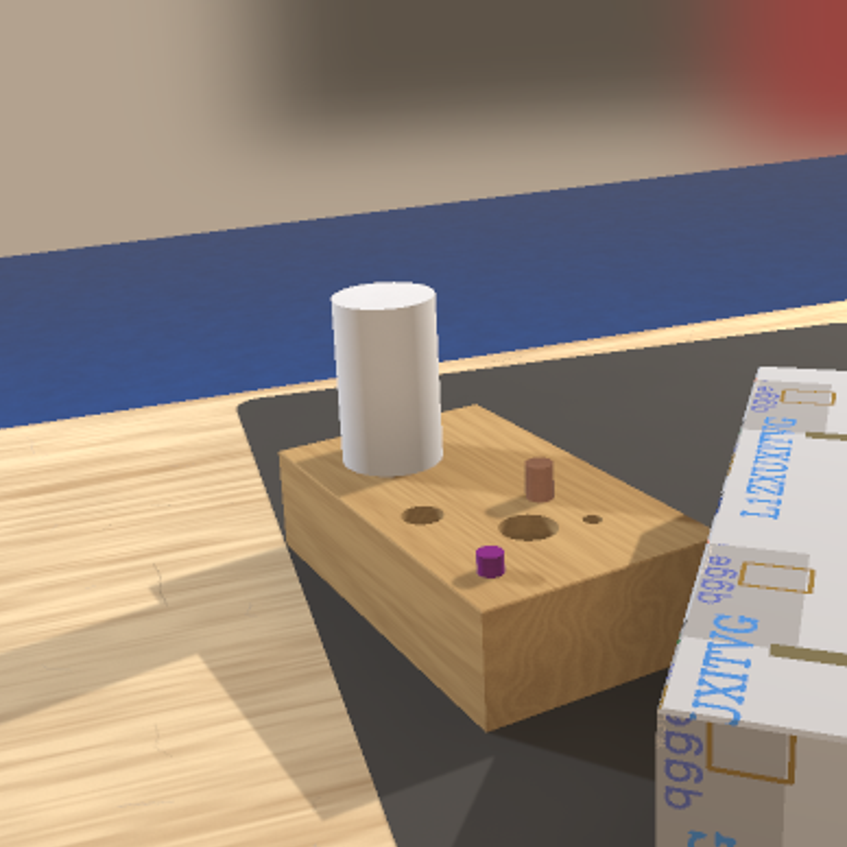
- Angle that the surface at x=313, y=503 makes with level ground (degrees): 90
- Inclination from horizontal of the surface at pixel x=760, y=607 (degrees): 0
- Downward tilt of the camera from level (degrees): 21
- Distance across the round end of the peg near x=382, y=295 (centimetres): 3.6
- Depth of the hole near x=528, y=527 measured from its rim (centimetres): 0.7
